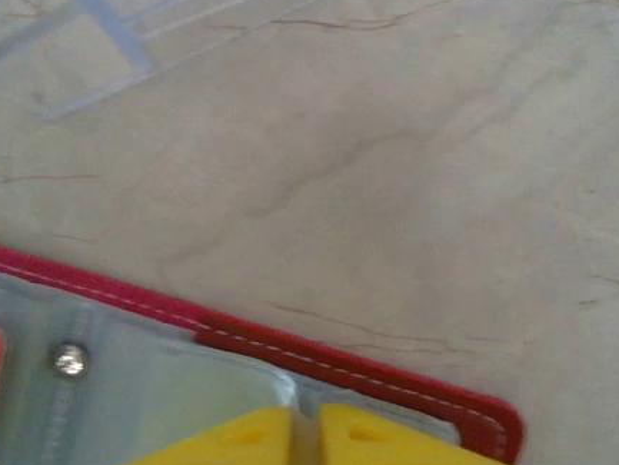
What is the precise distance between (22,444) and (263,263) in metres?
0.055

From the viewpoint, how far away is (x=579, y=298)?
0.310 ft

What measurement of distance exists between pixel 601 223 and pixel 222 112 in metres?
0.066

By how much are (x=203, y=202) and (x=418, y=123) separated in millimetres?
39

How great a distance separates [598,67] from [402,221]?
0.040 meters

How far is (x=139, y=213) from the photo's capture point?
98 millimetres

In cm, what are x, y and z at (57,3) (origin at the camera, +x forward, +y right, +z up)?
(9.5, -4.4, 4.0)

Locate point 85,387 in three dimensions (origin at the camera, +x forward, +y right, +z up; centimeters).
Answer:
(9.8, -4.0, -2.7)

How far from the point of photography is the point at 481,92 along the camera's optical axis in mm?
92

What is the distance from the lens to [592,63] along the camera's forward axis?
0.295ft

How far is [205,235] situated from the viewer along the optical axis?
98 mm

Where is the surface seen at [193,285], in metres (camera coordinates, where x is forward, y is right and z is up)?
(0.099, -0.020, -0.009)

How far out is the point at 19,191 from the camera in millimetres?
99

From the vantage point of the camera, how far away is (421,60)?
0.301 feet

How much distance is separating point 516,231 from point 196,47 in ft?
0.203

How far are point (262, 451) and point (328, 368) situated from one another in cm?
2.7

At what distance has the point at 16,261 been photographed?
100mm

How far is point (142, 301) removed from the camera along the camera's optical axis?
99mm
